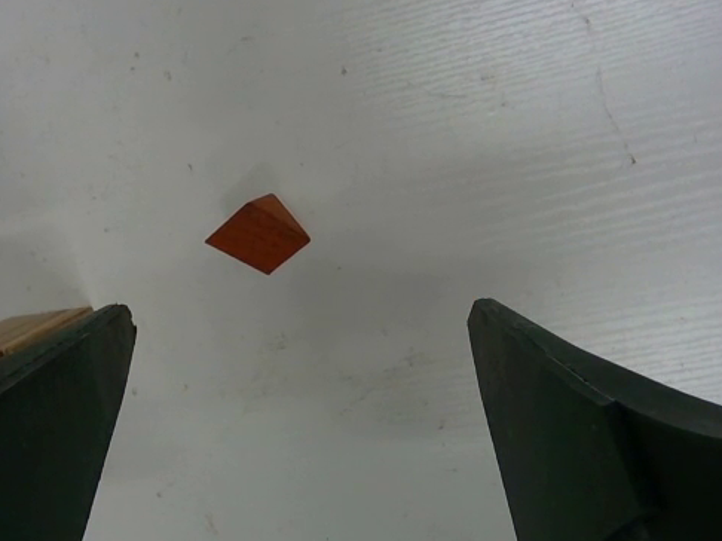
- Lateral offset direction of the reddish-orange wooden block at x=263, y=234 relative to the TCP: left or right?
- left
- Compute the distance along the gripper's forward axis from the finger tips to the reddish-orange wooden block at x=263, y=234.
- about 90 mm
